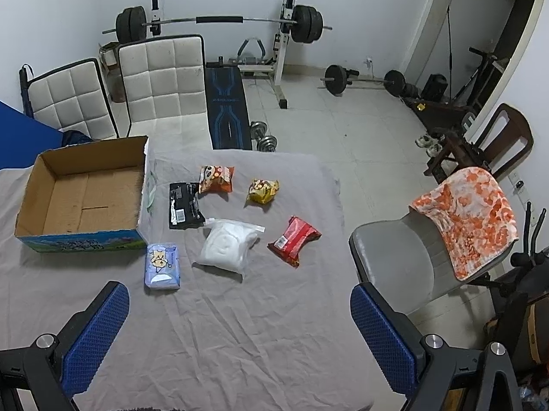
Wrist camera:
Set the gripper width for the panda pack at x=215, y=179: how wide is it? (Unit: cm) 8.4 cm
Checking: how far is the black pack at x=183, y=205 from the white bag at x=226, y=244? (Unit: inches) 6.0 in
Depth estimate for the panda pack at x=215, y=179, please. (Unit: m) 0.658 m
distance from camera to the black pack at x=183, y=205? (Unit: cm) 64.2 cm
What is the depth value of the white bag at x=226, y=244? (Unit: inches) 22.7 in
